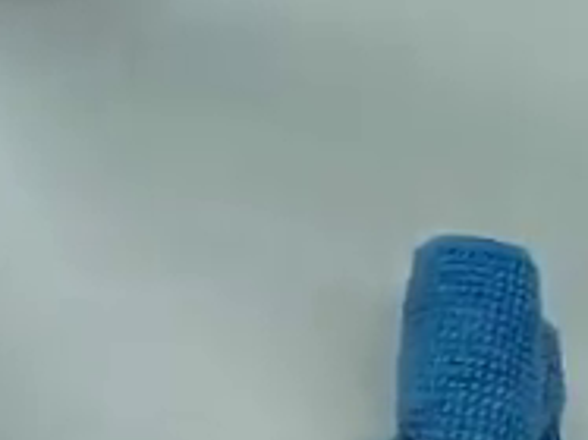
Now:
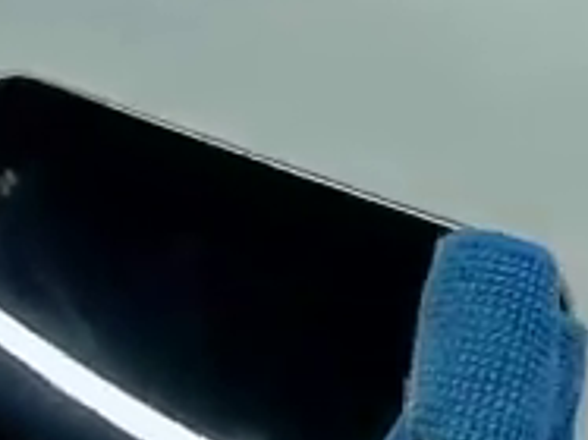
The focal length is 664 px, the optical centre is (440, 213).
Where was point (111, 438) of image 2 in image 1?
out of view
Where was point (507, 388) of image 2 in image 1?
moved
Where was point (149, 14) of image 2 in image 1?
out of view
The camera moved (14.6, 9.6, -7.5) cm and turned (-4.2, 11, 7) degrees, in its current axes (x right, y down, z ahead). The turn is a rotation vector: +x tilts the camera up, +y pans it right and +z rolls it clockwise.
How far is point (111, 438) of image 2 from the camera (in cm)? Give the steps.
Match in image 1: out of view, so can't triangulate
Estimated depth: about 13.1 cm
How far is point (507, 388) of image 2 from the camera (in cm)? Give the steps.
Match in image 1: it moved, so can't triangulate
Estimated depth: about 10.8 cm
